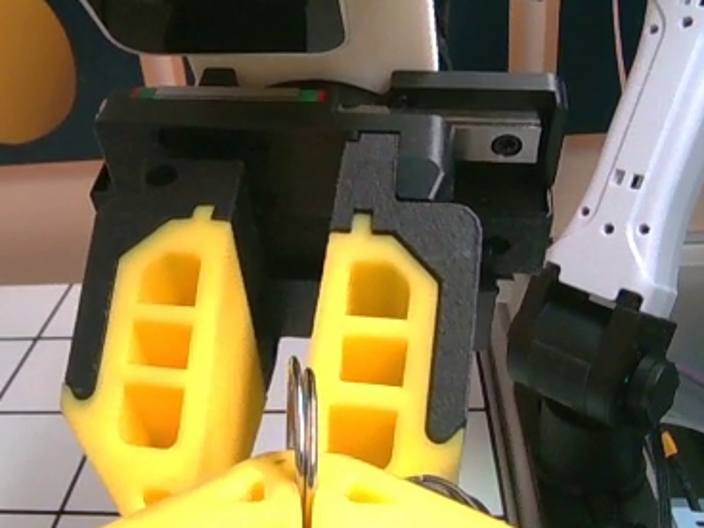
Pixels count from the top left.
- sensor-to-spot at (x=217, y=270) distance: 131 millimeters
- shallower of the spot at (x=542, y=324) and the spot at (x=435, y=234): the spot at (x=435, y=234)
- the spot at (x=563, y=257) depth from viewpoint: 441 millimeters
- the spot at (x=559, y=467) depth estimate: 485 millimeters
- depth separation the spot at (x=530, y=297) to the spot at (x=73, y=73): 276 millimeters
